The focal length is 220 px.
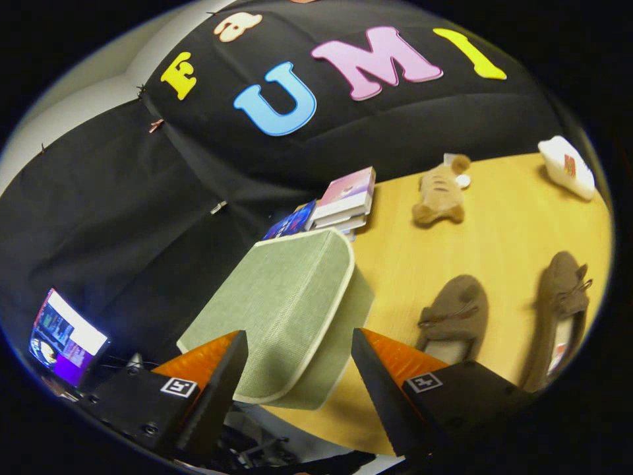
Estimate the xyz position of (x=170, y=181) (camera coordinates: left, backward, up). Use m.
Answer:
(0.774, -0.936, 0.360)

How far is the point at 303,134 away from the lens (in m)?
0.750

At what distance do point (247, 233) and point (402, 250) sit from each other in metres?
0.995

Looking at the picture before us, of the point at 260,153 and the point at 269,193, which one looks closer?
the point at 260,153

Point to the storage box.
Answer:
(285,303)

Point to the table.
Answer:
[500,224]

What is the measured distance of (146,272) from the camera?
75.8cm

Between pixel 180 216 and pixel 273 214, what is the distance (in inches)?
20.45

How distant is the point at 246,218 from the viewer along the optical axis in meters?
1.199

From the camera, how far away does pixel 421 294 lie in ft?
1.051

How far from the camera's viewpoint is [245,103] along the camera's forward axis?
0.697 m

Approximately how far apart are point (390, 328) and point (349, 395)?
135 millimetres

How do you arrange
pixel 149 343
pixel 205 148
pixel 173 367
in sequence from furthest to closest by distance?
pixel 205 148 > pixel 149 343 > pixel 173 367

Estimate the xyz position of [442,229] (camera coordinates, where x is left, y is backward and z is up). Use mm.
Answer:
(-273, -412, 21)

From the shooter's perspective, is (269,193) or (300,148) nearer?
(300,148)

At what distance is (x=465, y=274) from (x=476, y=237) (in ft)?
0.337

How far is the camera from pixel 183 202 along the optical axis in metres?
0.980

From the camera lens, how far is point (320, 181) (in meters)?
0.899

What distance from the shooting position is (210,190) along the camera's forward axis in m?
1.110
